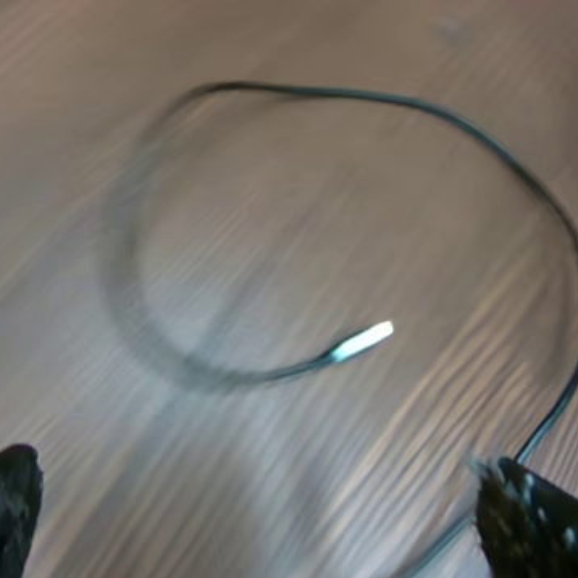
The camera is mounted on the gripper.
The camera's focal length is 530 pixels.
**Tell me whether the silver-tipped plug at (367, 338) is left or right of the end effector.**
For the silver-tipped plug at (367, 338), it's right.

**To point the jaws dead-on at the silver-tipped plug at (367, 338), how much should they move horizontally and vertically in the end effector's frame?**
It's 6.1 cm right and 9.1 cm down in the gripper's frame.

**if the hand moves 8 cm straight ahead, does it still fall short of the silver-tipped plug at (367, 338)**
Yes.

